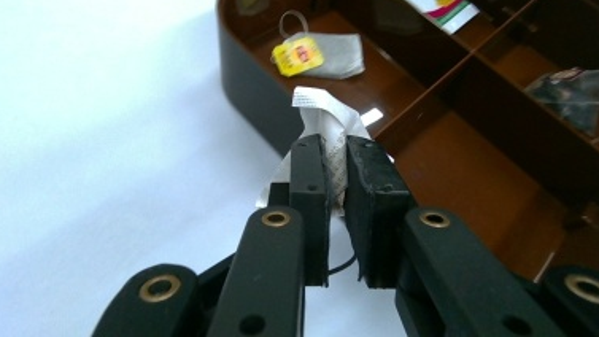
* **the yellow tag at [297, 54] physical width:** 3 centimetres.
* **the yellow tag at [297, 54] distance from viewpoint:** 25 centimetres.
